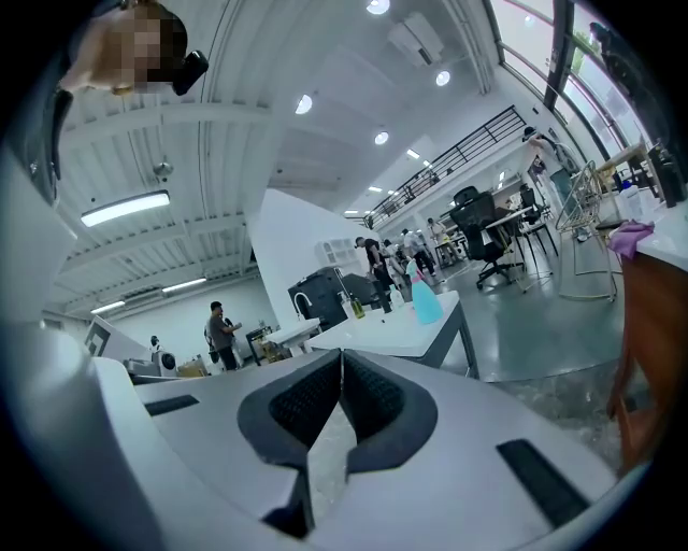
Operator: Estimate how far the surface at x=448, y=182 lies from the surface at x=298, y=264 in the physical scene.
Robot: About 17.8 feet
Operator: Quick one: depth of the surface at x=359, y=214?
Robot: About 24.8 feet
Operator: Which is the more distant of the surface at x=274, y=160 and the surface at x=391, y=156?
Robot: The surface at x=391, y=156
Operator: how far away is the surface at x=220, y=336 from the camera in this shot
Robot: About 8.1 feet
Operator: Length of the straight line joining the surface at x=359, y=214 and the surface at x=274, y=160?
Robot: About 20.9 feet
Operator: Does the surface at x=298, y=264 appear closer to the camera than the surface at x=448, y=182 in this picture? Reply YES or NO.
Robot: YES
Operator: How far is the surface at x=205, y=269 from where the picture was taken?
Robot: About 10.6 feet
